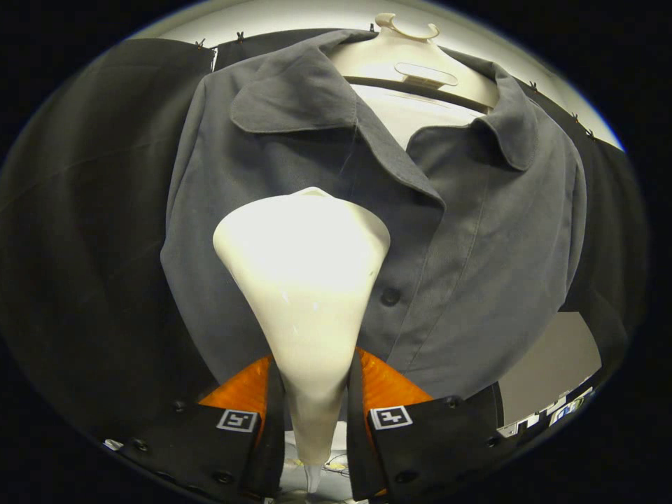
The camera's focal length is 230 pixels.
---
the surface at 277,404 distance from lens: 3.0 in.
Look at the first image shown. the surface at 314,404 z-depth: 4.0 in.
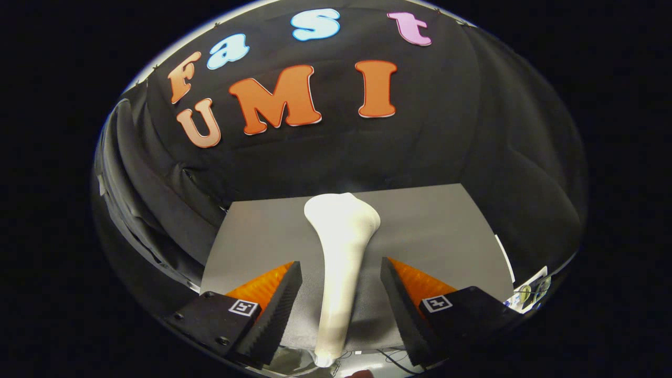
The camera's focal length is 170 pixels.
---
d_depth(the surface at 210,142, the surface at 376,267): 18.4 in.
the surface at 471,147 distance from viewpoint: 28.8 in.
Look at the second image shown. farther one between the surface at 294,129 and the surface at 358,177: The surface at 358,177.
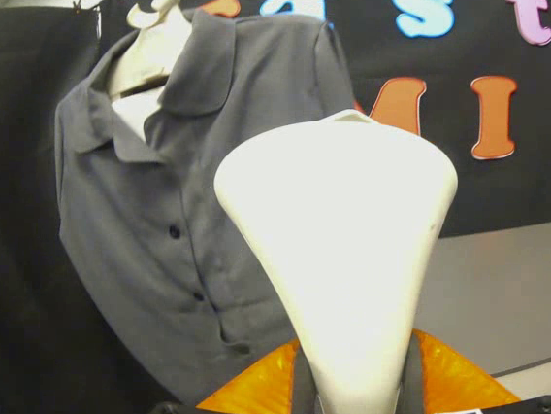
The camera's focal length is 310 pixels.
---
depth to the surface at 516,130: 28.1 in.
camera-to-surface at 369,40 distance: 27.7 in.
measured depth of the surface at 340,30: 27.9 in.
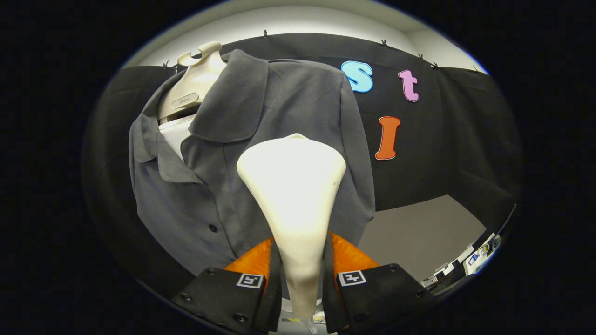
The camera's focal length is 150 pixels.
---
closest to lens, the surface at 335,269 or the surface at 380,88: The surface at 335,269.
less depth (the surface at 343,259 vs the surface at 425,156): The surface at 343,259.
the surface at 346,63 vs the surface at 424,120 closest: The surface at 346,63.
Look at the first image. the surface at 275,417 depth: 2.6 in.
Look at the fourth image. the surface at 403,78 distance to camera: 25.6 in.
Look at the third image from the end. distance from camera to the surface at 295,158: 32.1 in.
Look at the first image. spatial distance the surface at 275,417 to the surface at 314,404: 1.8 in.
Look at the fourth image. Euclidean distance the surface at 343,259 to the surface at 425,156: 48.7 in.
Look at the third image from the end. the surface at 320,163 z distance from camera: 33.0 in.
